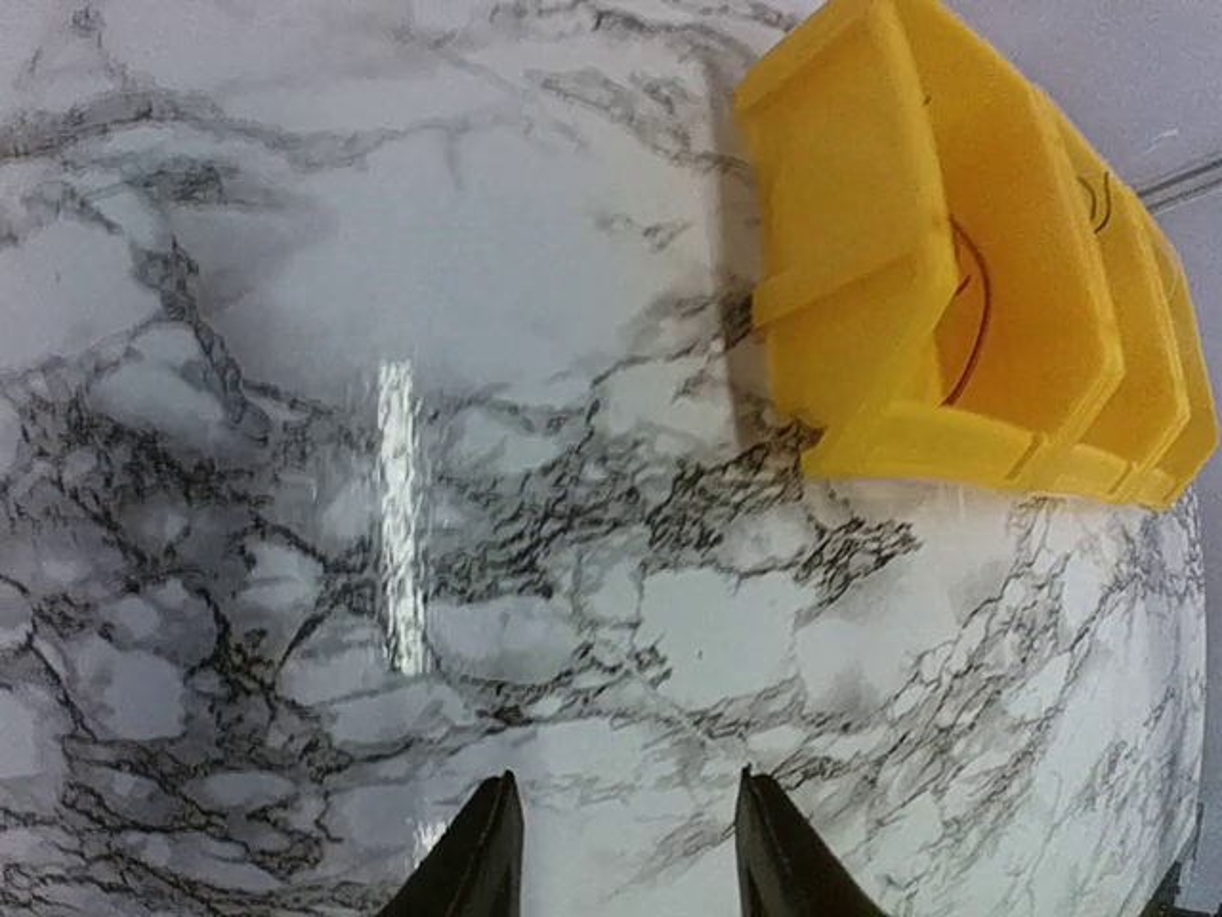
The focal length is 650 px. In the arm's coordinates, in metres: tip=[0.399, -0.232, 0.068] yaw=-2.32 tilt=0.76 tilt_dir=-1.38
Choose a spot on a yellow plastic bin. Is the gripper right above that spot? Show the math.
Yellow plastic bin: pixel (936, 314)
Spot straight below the gripper: (502, 724)
Gap right in the picture ≈ 0.084 m
Gap up in the picture ≈ 0.096 m
Picture right, in the arm's axes = (cos(yaw), sin(yaw)) = (cos(-2.32), sin(-2.32)) = (-0.681, -0.732)
Picture up, in the arm's axes = (-sin(yaw), cos(yaw)) = (0.732, -0.681)
Move = gap right · picture right + gap up · picture up = 0.084 · (-0.681, -0.732) + 0.096 · (0.732, -0.681) = (0.013, -0.127) m
Goal = tip + move = (0.399, -0.232) + (0.013, -0.127) = (0.412, -0.359) m
Distance to move = √(0.013² + (-0.127)²) = 0.128 m
Lined up (within 0.02 m)? 0.128 ≥ 0.02, so no
